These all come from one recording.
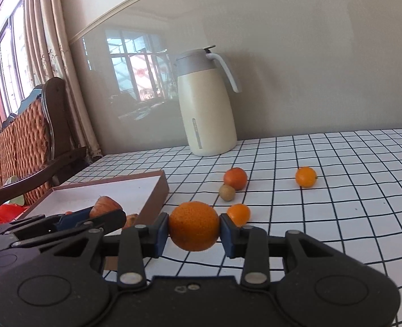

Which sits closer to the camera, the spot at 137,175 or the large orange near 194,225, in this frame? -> Of the spot at 137,175 and the large orange near 194,225, nearest the camera position is the large orange near 194,225.
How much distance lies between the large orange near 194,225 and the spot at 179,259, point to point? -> Measured in 3D, the distance from the large orange near 194,225 to the spot at 179,259 is 6.0 inches.
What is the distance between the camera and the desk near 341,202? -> In this image, the depth of the desk near 341,202 is roughly 10.1 inches.
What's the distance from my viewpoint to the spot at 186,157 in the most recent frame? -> The range from the camera to the spot at 186,157 in the most recent frame is 23.0 inches.
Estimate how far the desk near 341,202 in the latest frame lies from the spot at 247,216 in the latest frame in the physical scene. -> Between the spot at 247,216 in the latest frame and the desk near 341,202 in the latest frame, the distance is 5.8 inches.
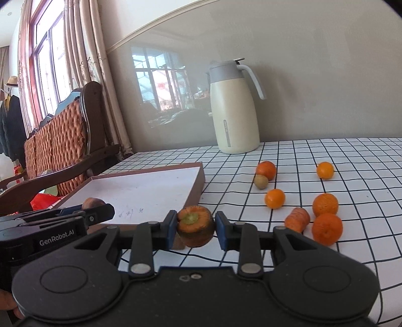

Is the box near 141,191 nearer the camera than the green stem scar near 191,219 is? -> no
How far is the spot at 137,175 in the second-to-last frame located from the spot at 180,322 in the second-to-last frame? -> The Euclidean distance from the spot at 137,175 in the second-to-last frame to the spot at 180,322 in the second-to-last frame measures 15.6 inches.
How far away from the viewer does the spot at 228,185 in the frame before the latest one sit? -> The camera depth at the spot at 228,185 in the frame before the latest one is 13.4 inches.
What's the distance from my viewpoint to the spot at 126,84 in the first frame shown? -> From where the picture was taken, the spot at 126,84 in the first frame shown is about 27.7 inches away.
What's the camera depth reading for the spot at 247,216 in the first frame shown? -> From where the picture was taken, the spot at 247,216 in the first frame shown is about 10.6 inches away.
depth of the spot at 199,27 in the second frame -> The estimated depth of the spot at 199,27 in the second frame from the camera is 21.1 inches.
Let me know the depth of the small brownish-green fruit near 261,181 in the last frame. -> Relative to the camera, the small brownish-green fruit near 261,181 in the last frame sits at a depth of 12.8 inches.
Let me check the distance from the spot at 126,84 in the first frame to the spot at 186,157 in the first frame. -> distance from the spot at 126,84 in the first frame to the spot at 186,157 in the first frame is roughly 14.8 inches
